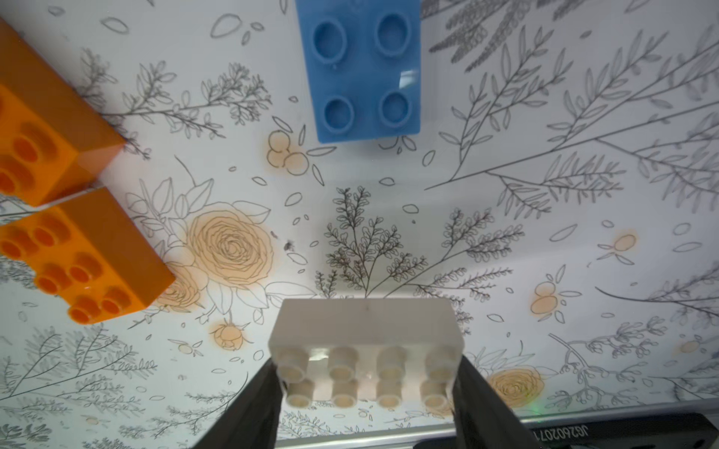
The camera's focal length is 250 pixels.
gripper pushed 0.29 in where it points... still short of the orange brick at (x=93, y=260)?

yes

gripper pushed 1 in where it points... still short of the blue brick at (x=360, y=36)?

no

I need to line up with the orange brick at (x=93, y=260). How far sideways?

left 4.1 in

